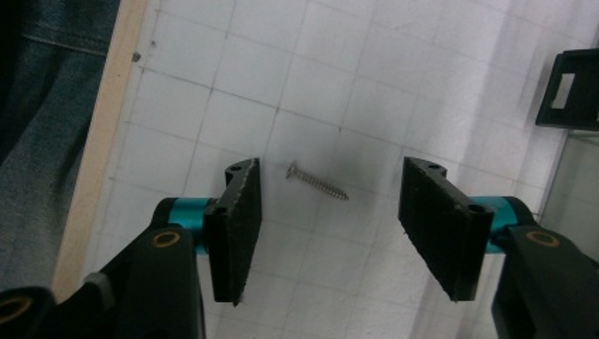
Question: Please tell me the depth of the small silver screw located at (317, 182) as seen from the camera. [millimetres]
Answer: 110 millimetres

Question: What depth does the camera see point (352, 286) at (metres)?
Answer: 0.114 metres

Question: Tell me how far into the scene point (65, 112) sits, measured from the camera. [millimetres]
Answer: 221 millimetres

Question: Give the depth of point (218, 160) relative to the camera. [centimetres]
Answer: 10.6 centimetres

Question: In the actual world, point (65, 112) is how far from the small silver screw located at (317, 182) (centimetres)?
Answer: 21.3 centimetres

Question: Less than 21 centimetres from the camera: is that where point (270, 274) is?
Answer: yes

